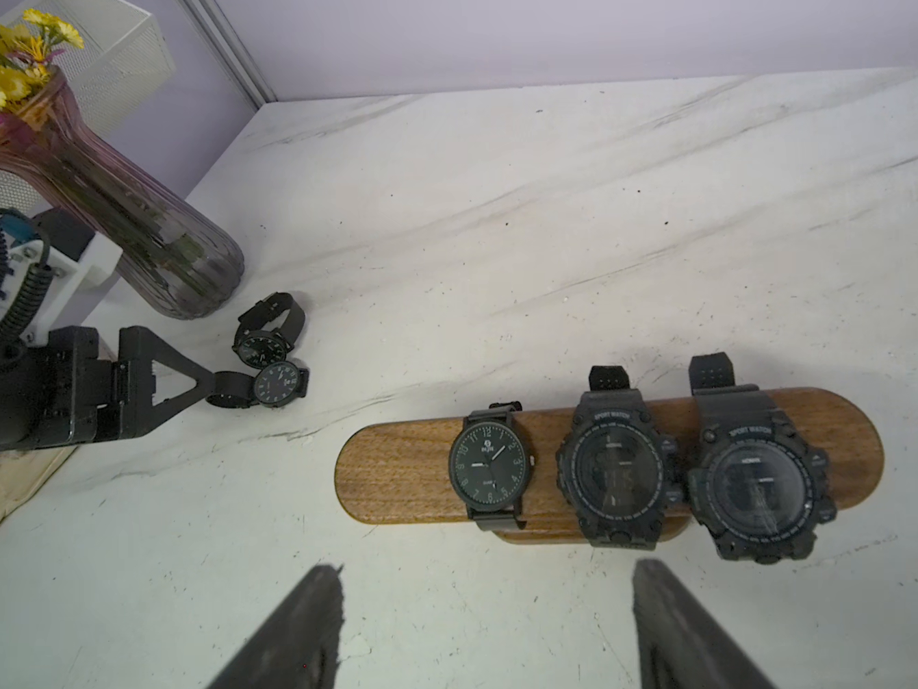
[request] Robot, how far are your fingertips from the black watch at pixel (491, 460)?
[reply] 12.9 cm
[request] tcp to the dark wooden stand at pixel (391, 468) along the approach axis, how far
[reply] 12.4 cm
[request] Estimate how far the dark wooden stand sits to the left or right of the gripper tips.
[reply] left 4.9 cm
